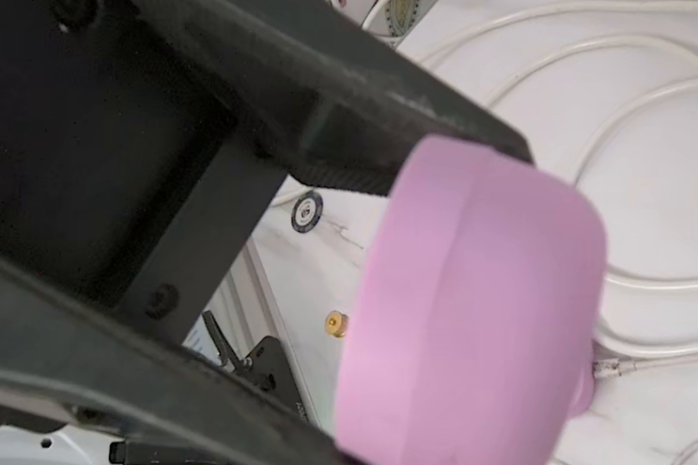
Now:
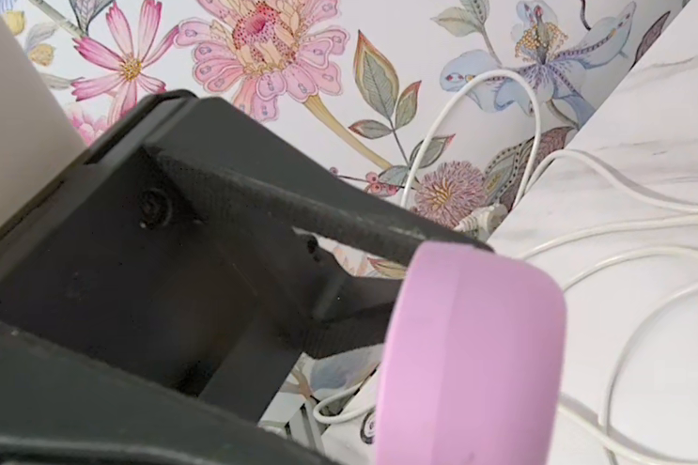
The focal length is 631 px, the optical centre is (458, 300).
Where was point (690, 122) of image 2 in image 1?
out of view
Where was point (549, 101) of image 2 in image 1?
out of view
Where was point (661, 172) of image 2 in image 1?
out of view
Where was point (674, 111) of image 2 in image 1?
out of view
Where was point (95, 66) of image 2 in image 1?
out of view
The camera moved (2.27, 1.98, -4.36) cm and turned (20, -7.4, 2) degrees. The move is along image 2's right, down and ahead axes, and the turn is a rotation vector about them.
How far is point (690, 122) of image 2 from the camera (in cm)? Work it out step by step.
Match in image 1: out of view, so can't triangulate
Estimated depth ≈ 57.0 cm
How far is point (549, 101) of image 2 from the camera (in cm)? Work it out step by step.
Match in image 1: out of view, so can't triangulate
Estimated depth ≈ 73.1 cm
